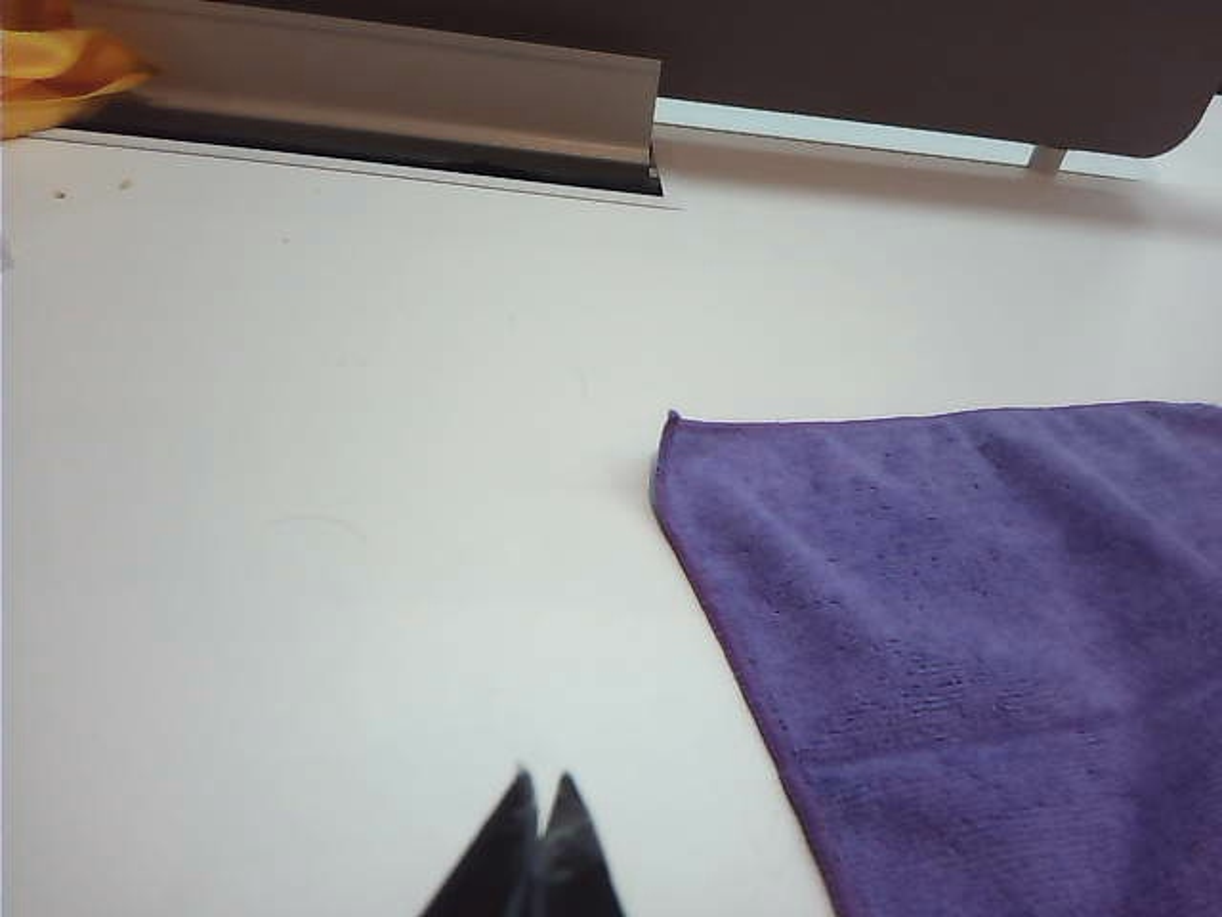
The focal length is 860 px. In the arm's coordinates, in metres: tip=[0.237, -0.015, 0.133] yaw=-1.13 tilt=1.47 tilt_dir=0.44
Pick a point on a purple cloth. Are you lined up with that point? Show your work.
Purple cloth: at (965, 606)
Spot straight below the gripper: below the picture
Gap right in the picture ≈ 0.121 m
Gap up in the picture ≈ 0.140 m
Picture right, in the arm's axes = (cos(yaw), sin(yaw)) = (cos(-1.13), sin(-1.13)) = (0.427, -0.904)
Picture up, in the arm's axes = (-sin(yaw), cos(yaw)) = (0.904, 0.427)
Move = gap right × picture right + gap up × picture up = 0.121 × (0.427, -0.904) + 0.140 × (0.904, 0.427) = (0.178, -0.050) m
Target = tip + move = (0.237, -0.015) + (0.178, -0.050) = (0.415, -0.065) m
Length of the move = √(0.178² + (-0.050)²) = 0.185 m
Lined up (within 0.02 m)? 0.185 ≥ 0.02, so no
